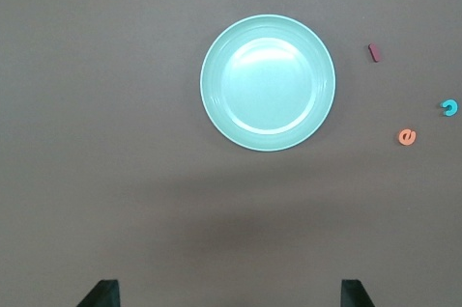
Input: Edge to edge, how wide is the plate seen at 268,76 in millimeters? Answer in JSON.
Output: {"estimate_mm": 196}
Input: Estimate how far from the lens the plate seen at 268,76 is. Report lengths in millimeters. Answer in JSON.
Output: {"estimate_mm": 563}
